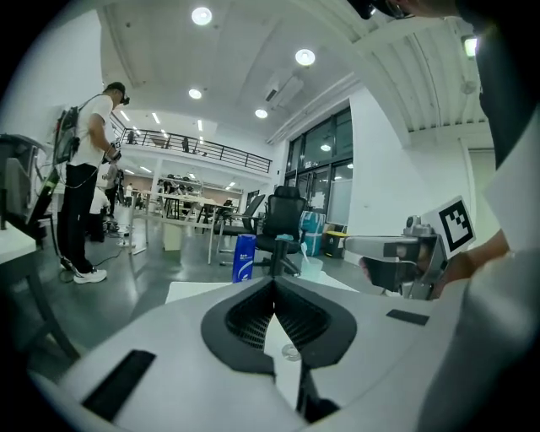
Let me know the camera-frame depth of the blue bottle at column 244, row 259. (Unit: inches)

12.2 in

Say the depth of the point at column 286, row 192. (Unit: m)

1.693 m

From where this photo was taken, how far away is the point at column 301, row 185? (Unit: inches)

183.9 in

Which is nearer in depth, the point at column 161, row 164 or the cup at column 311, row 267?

the cup at column 311, row 267

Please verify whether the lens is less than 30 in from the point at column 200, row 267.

no

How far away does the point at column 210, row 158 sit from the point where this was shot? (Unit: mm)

4752 mm

